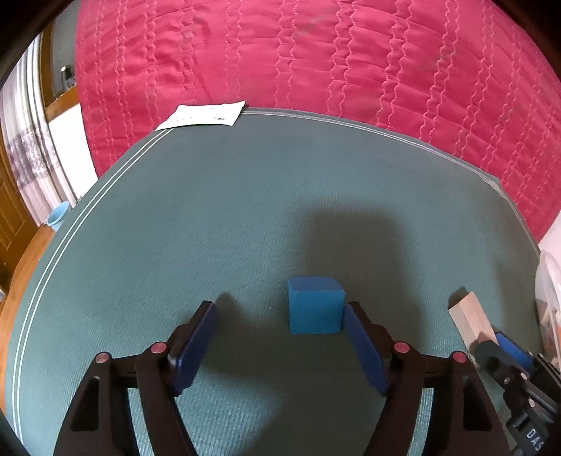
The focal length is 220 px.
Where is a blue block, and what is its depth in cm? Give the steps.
Position in the image: (316, 300)
Edges: (289, 305), (344, 305)
Size in the image = 344 - 289 = 55 px
True size ≈ 3.0 cm
Depth = focal length * true size / size in the image = 220 * 3.0 / 55 = 12.0 cm
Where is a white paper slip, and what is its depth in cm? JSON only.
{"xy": [217, 114], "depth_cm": 31.2}
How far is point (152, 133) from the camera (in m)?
0.286
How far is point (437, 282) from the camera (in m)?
0.143
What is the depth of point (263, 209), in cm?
18.0
